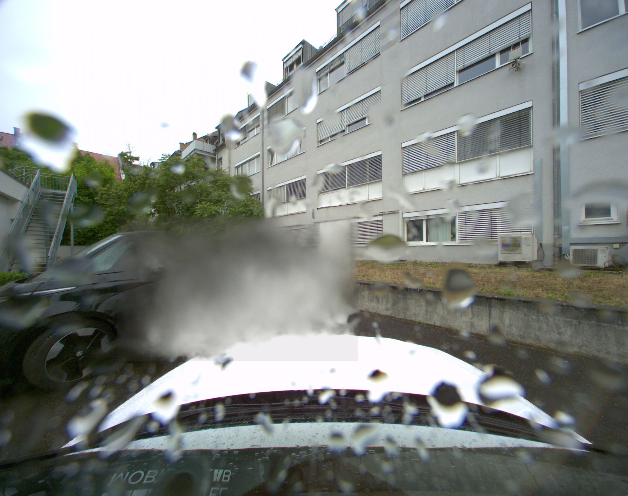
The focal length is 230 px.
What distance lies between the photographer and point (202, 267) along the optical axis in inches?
148

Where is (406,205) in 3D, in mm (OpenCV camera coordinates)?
(3843, -1787, 10271)

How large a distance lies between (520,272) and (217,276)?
7.32 meters

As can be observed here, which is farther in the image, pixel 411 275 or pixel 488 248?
pixel 488 248

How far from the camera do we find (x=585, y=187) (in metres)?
6.67

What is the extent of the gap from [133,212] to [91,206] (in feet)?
16.3

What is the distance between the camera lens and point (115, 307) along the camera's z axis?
2.98 m

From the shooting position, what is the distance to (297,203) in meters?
15.5

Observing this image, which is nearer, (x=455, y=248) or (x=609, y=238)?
(x=609, y=238)

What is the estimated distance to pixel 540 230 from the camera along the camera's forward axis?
287 inches

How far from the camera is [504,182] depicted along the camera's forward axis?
26.0 feet

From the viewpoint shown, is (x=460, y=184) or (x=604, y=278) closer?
(x=604, y=278)

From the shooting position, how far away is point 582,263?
21.2ft

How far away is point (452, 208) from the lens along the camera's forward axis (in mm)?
9037

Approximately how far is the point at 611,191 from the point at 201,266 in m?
10.3

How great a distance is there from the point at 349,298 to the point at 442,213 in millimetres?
6095

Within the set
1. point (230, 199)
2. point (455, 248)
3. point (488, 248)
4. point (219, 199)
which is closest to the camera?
point (488, 248)

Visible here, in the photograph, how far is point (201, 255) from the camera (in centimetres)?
390

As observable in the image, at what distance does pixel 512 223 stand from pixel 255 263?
9.18 meters

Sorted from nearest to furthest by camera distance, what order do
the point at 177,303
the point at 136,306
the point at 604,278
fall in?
the point at 136,306, the point at 177,303, the point at 604,278

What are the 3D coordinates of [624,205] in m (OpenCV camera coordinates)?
(7.90, -1.04, 6.07)

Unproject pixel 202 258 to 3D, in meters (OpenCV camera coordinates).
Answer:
(-1.86, 0.19, 3.78)

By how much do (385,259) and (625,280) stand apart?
674 centimetres
